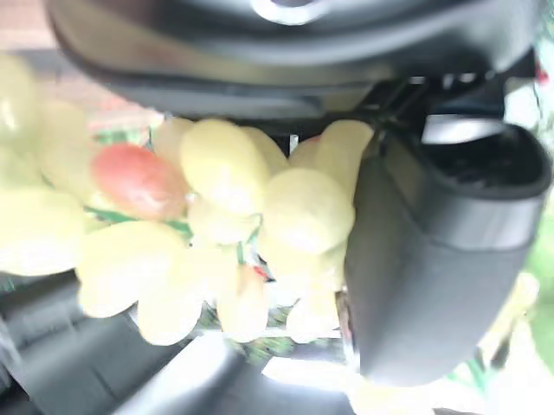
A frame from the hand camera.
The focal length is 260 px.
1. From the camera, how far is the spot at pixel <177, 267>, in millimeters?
85 millimeters
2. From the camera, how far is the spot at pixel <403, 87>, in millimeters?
54 millimeters
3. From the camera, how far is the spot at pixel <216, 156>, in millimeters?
68 millimeters
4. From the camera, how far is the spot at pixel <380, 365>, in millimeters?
76 millimeters
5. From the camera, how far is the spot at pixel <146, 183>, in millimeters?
80 millimeters
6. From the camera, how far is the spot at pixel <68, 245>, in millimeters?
78 millimeters
